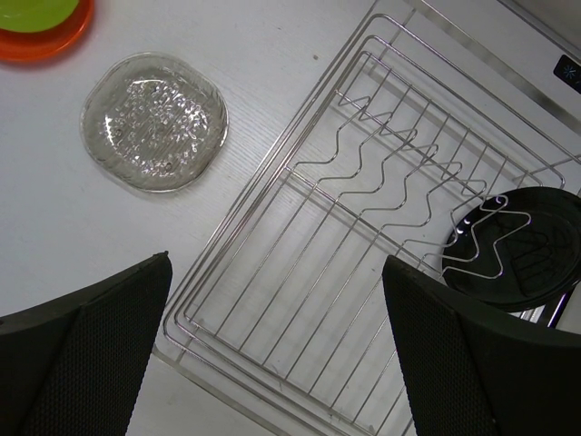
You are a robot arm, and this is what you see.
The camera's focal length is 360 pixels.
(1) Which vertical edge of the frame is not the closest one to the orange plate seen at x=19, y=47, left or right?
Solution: right
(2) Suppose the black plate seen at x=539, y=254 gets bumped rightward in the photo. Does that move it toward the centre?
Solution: no
